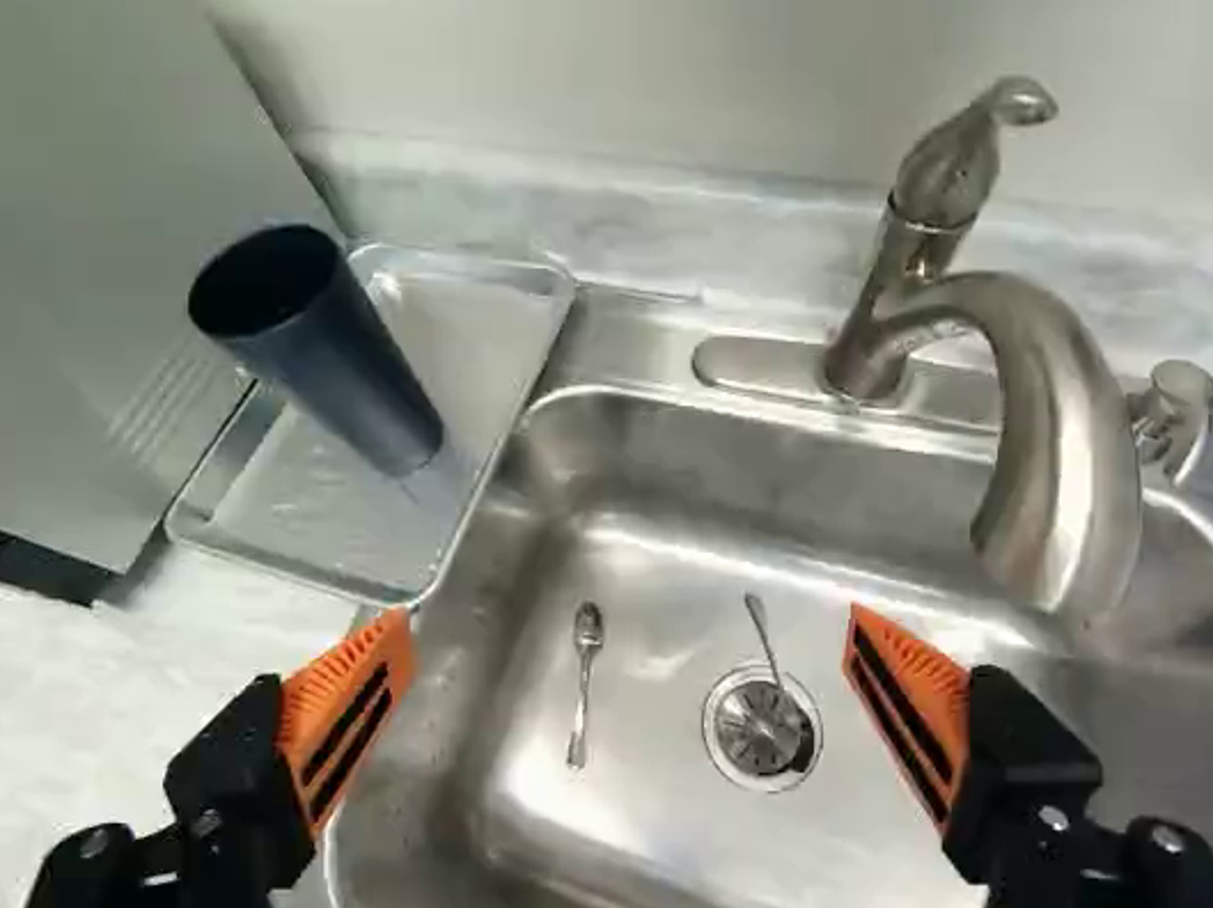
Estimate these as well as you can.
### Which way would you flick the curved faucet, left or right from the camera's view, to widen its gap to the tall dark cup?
Right

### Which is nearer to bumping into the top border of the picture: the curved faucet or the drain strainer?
The curved faucet

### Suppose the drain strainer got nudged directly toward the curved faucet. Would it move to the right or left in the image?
Right

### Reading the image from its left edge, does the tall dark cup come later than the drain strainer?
No

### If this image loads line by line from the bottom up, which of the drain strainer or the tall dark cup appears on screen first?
The drain strainer

